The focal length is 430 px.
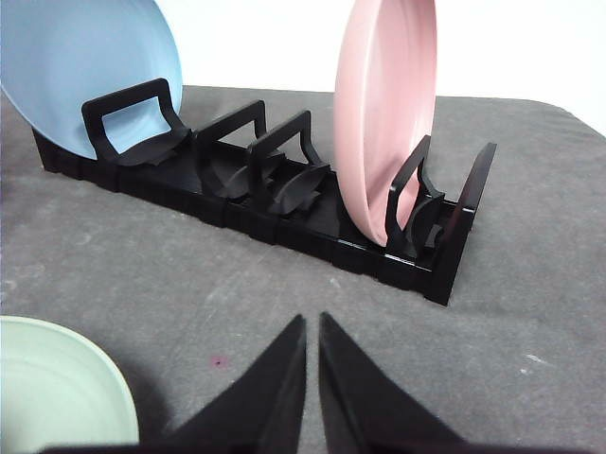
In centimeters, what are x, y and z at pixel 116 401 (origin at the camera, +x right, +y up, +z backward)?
(-9.3, -8.4, -20.5)

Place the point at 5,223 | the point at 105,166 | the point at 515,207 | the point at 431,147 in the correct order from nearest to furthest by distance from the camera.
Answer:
the point at 5,223 → the point at 105,166 → the point at 515,207 → the point at 431,147

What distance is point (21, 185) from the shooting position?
40.0 centimetres

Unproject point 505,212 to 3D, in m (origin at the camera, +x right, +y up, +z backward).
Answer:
(0.186, 0.013, -0.412)

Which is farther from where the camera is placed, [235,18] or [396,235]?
[235,18]

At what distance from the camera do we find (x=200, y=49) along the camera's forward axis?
26.01 inches

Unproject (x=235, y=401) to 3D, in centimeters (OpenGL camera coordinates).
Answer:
(-1.2, -2.8, -6.7)

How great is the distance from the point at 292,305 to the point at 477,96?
57.7 cm

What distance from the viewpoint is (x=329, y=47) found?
2.182ft

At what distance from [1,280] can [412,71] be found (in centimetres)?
35.5

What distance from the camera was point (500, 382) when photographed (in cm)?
25.0

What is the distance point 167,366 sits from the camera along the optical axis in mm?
245

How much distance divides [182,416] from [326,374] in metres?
0.165

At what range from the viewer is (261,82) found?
2.265ft

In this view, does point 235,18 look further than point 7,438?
Yes

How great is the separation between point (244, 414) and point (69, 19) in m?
0.457

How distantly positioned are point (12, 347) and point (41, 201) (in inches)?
7.47

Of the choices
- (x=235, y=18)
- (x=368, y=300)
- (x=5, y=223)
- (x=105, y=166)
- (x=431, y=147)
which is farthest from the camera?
(x=235, y=18)

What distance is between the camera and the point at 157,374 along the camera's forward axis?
241 mm

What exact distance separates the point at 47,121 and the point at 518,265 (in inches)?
16.37

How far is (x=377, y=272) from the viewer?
0.315 metres

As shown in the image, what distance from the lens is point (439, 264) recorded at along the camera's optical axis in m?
0.286

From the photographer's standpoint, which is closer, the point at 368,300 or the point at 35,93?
the point at 368,300
